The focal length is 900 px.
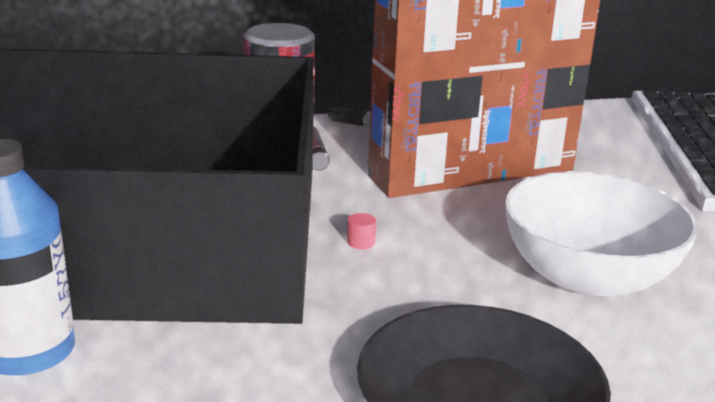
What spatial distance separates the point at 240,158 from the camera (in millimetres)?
871

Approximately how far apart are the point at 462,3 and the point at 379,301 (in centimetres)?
27.8

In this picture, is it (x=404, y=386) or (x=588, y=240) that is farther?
(x=588, y=240)

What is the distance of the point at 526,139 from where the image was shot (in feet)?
2.860

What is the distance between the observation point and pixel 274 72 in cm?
83.3

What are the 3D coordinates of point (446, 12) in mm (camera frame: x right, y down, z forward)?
(77, -164, 779)

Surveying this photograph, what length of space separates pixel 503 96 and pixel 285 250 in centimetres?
31.4

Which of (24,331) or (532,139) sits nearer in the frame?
(24,331)

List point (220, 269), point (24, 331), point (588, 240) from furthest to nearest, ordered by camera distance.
point (588, 240)
point (220, 269)
point (24, 331)

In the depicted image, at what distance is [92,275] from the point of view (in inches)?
24.88

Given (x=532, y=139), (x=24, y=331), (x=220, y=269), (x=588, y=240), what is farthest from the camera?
(x=532, y=139)

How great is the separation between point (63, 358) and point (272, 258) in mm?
156

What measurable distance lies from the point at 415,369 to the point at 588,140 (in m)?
0.477

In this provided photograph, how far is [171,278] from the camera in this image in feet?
2.081

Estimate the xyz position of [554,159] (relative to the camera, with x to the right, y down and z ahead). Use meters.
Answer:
(0.197, -0.041, 0.896)

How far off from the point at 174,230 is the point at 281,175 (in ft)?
0.280

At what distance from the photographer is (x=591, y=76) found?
1.406 metres

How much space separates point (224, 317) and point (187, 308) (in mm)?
28

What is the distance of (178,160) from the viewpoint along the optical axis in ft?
2.859

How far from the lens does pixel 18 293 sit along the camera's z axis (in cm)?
56.4

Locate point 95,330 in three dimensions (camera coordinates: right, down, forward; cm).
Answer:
(-18.7, 9.2, 63.8)

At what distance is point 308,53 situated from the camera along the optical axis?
36.51 inches

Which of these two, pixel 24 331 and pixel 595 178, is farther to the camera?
pixel 595 178
